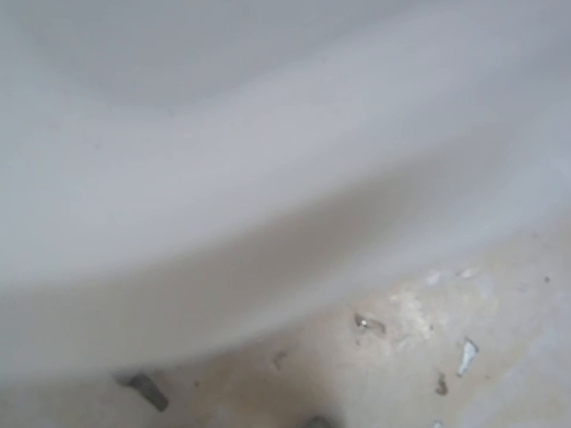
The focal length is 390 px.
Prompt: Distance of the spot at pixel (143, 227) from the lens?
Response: In this image, the depth of the spot at pixel (143, 227) is roughly 79 millimetres.

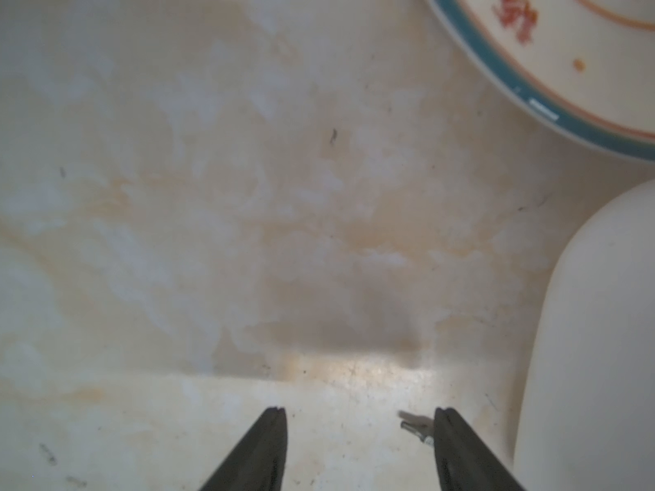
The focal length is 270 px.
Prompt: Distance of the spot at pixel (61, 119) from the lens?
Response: In this image, the depth of the spot at pixel (61, 119) is roughly 92 millimetres.

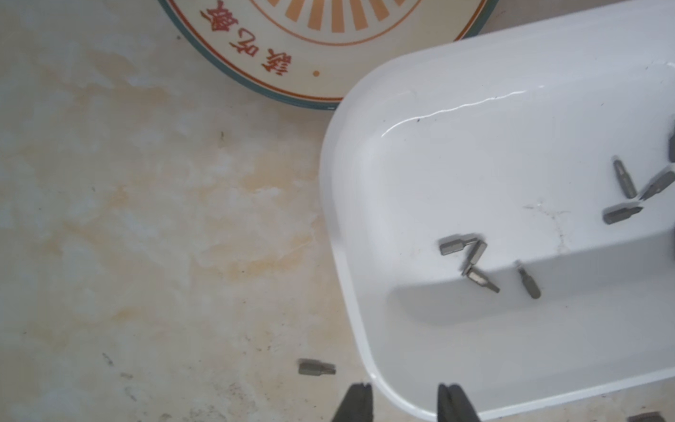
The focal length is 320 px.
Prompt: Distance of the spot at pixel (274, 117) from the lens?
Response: In this image, the depth of the spot at pixel (274, 117) is roughly 203 millimetres.

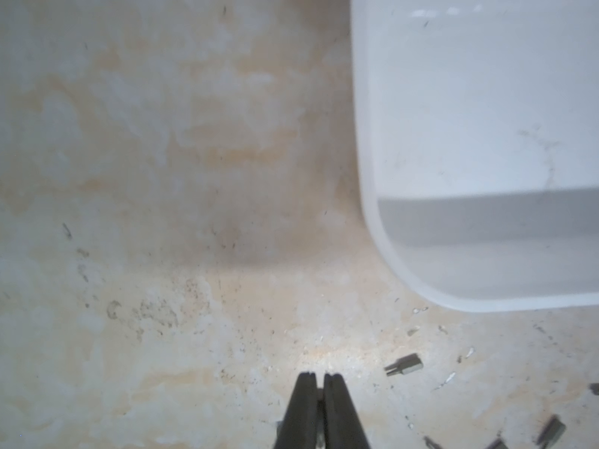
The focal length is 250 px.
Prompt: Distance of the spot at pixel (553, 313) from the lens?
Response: In this image, the depth of the spot at pixel (553, 313) is roughly 157 millimetres.

